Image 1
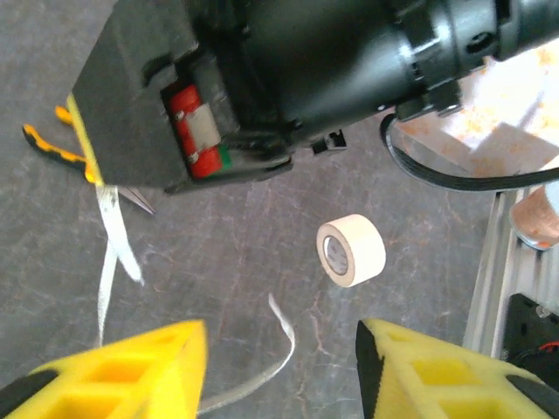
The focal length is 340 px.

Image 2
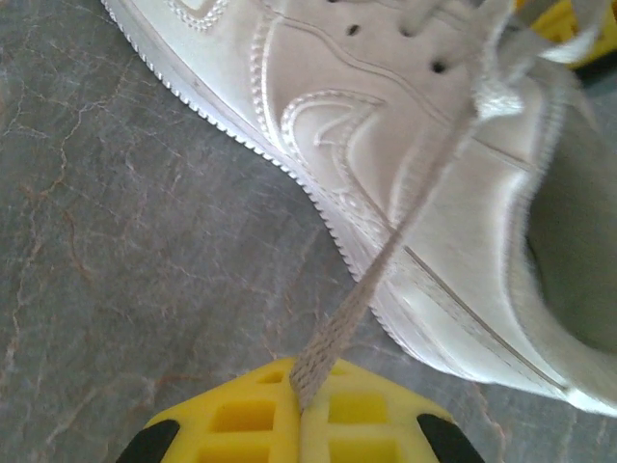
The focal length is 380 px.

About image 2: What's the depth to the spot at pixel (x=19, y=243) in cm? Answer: 14.6 cm
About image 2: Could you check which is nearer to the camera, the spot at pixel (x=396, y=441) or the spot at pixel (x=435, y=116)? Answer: The spot at pixel (x=396, y=441)
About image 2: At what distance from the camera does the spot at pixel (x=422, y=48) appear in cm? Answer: 9.3 cm
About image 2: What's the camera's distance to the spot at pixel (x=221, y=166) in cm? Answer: 17.2 cm
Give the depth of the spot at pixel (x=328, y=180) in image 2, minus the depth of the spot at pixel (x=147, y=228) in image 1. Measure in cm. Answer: -22.0 cm
